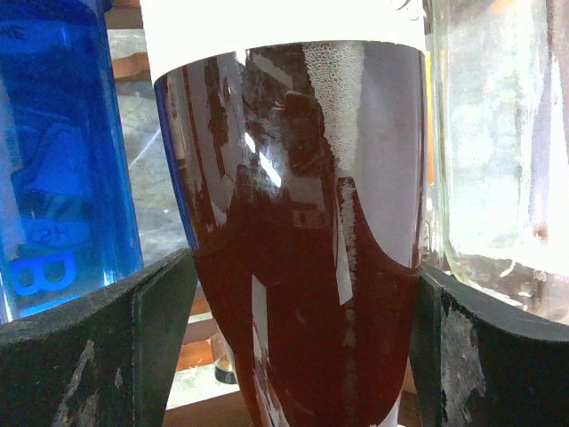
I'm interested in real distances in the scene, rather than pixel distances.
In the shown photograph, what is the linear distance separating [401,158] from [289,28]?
3.8 cm

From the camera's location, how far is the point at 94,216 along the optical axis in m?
0.18

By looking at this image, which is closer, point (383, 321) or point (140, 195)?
point (383, 321)

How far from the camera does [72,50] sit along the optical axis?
0.569 feet

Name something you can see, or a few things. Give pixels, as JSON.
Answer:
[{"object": "clear glass bottle", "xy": [512, 160]}]

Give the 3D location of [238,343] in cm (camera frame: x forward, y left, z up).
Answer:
(10.6, 1.2, -3.5)

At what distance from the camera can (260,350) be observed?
10.2cm

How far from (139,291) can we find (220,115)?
0.171 ft

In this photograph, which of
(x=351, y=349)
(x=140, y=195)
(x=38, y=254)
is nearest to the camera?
(x=351, y=349)

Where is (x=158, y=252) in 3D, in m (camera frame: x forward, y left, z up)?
(0.362, 0.115, -0.036)

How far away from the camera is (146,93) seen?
357 mm

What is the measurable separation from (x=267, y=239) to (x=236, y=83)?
35mm

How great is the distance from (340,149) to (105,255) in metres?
0.14

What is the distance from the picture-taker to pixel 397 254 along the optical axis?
0.10 meters

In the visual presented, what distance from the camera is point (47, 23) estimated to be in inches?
6.60

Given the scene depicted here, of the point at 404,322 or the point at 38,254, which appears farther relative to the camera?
the point at 38,254

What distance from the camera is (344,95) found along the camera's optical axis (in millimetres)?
79

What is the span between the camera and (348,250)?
0.09 metres
